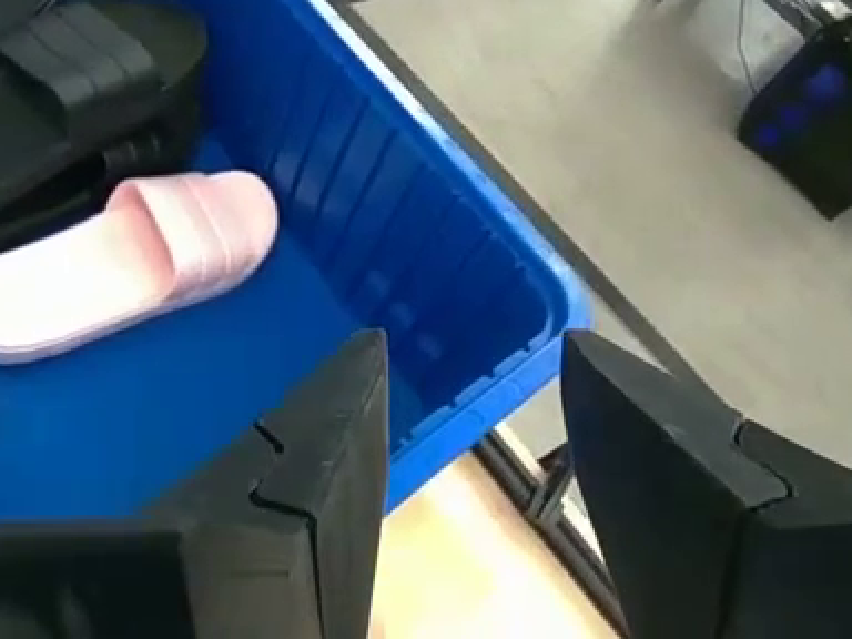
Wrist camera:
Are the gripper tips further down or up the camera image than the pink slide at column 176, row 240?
The gripper tips are further down in the camera image.
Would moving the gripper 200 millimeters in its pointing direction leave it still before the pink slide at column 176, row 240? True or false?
true
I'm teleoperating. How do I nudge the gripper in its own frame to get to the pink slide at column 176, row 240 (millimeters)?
The fingertips will meet the pink slide at column 176, row 240 after a gripper-frame move of 186 millimeters to the left, 131 millimeters down and 386 millimeters forward.
